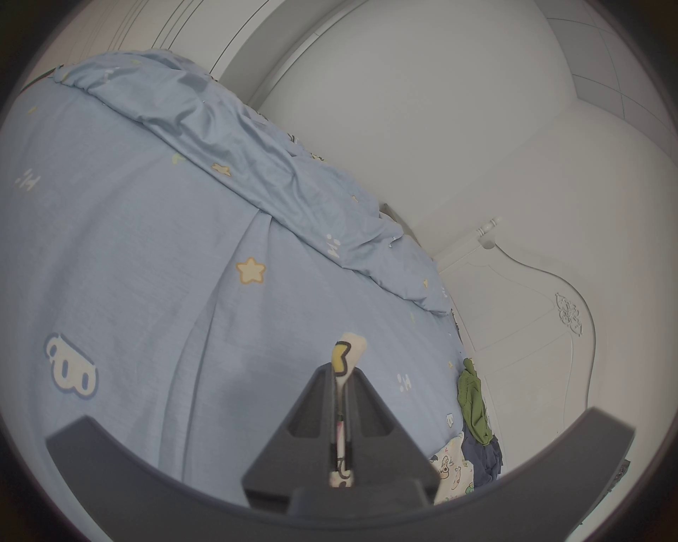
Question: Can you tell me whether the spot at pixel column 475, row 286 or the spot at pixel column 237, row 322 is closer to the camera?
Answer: The closer one is the spot at pixel column 237, row 322.

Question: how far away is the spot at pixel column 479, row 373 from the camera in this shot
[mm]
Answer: Roughly 686 mm from the viewpoint.

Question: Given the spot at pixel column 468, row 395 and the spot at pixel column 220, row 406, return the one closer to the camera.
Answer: Should be the spot at pixel column 220, row 406.

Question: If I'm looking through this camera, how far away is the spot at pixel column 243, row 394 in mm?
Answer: Roughly 122 mm.

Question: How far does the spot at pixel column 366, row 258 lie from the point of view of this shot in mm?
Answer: Its depth is about 386 mm.

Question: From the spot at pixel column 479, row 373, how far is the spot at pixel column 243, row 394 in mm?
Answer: Around 1032 mm, point to point.

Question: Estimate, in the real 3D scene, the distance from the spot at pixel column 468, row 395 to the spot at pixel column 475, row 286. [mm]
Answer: It comes to 689 mm.

